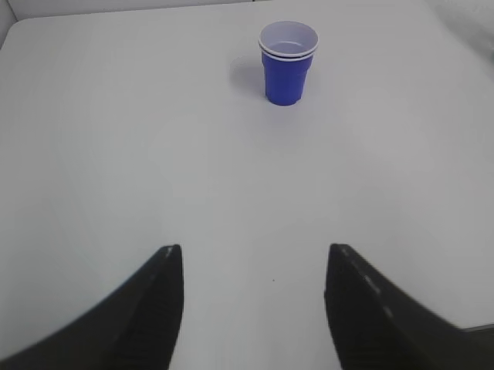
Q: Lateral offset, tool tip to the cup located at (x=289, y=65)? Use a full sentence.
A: The TCP must translate sideways to align with the cup located at (x=289, y=65), by 1.7 inches to the right.
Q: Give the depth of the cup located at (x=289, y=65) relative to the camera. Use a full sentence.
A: The cup located at (x=289, y=65) has a depth from the camera of 17.3 inches.
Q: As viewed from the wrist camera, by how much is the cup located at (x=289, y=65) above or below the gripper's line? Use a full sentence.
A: To bring the jaws onto the cup located at (x=289, y=65) vertically in the wrist view, the gripper should travel 1.3 inches up.
